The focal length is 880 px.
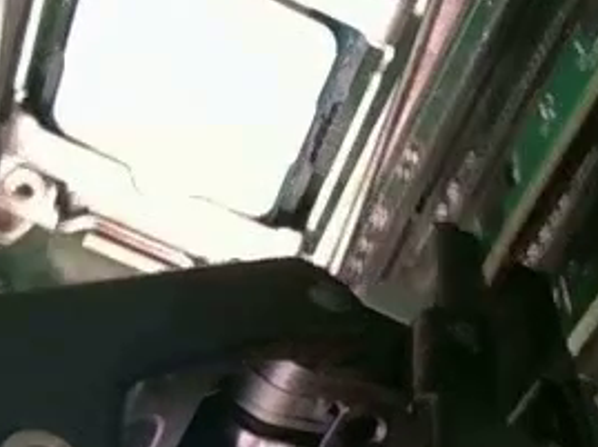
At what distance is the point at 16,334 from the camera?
0.291ft

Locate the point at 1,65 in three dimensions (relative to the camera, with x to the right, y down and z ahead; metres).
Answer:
(-0.054, -0.028, 0.174)

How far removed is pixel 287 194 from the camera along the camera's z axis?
17.2 centimetres

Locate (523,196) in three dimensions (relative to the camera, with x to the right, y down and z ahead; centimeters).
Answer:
(4.0, -0.5, 15.4)

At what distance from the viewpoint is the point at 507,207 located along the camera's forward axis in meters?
0.158

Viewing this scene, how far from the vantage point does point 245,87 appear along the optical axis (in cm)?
16.3

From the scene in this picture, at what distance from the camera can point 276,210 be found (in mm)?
174

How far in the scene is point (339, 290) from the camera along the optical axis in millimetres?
122

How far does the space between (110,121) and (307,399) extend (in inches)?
3.17

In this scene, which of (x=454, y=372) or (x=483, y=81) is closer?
(x=454, y=372)

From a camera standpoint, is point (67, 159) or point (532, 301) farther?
point (67, 159)

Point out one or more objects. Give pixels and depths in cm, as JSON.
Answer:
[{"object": "socket", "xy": [187, 72], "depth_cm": 16.4}]

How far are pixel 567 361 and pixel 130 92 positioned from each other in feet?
0.299

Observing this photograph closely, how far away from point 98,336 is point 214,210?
3.29 inches

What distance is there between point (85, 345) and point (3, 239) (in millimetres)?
109

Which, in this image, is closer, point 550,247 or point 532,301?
point 532,301

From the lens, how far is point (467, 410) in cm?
10.0

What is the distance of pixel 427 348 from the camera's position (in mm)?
118
